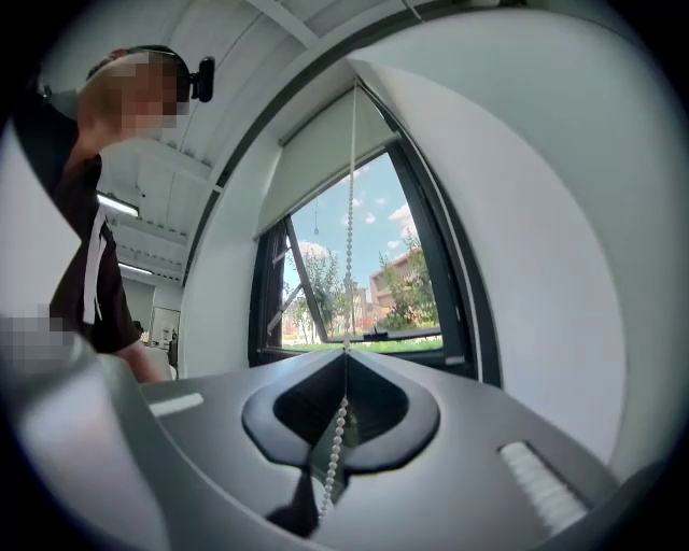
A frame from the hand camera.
Taking 160 millimetres as the threshold, is pixel (463, 366) beyond it from the camera? True or false? True.
What depth does the camera see pixel (271, 242) at? Give it in mm. 751 millimetres.
Determine the distance from pixel (223, 146) to pixel (271, 242). Give it in mm. 1446 millimetres.
